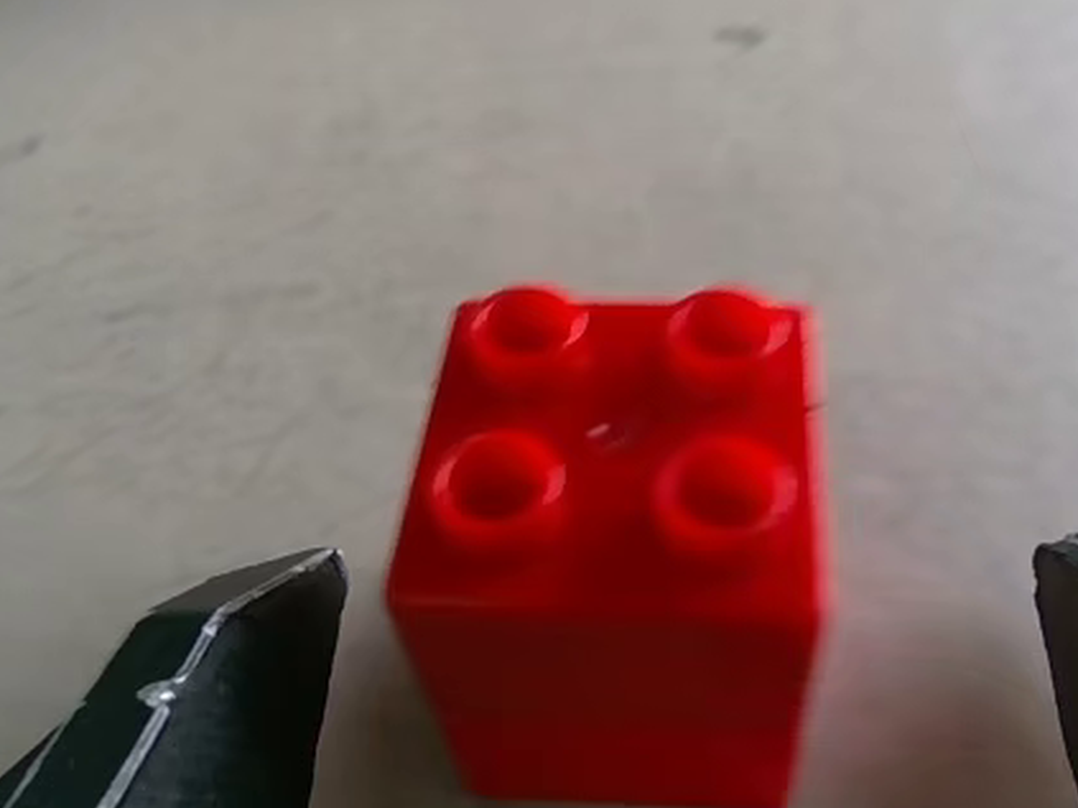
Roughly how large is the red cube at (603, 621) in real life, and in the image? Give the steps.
Physical span ≈ 4.6 cm
Edge pixels: (595, 799), (620, 305)
Span in the image = √((620 - 595)² + (799 - 305)²) = 495 px
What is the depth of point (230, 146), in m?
0.171
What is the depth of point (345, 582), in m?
0.104
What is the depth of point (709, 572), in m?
0.075
